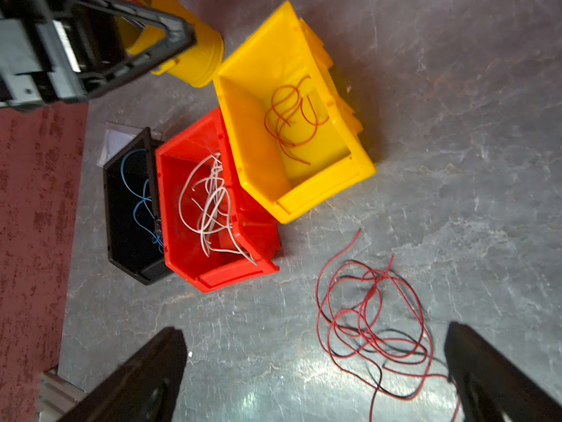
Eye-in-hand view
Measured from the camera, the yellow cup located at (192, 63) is 41.7 cm away.
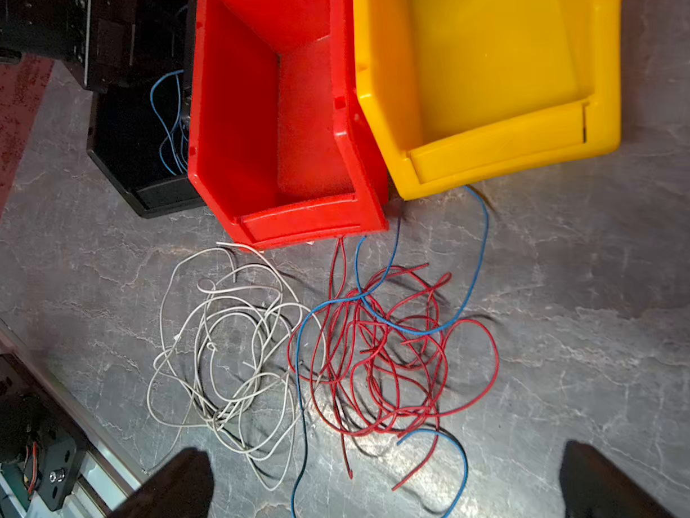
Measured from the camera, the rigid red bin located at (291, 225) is 26.0 cm away.
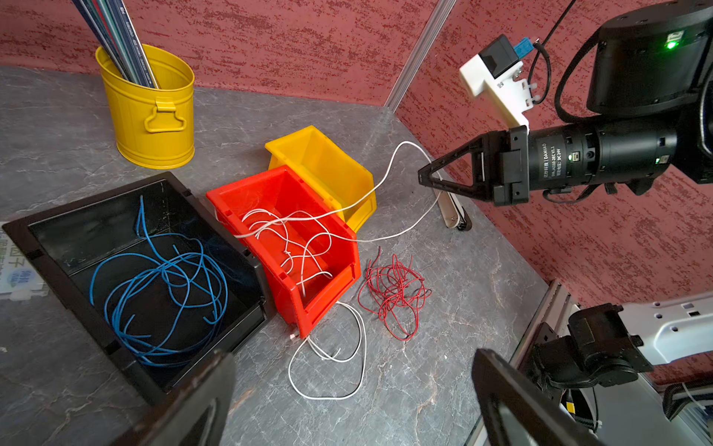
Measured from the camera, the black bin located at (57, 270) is 18.2 cm away.
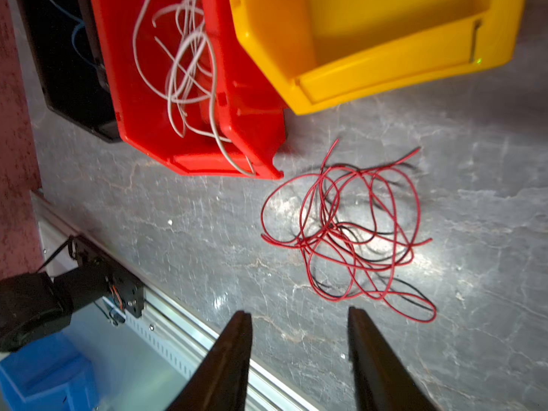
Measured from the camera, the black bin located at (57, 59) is 26.0 cm away.
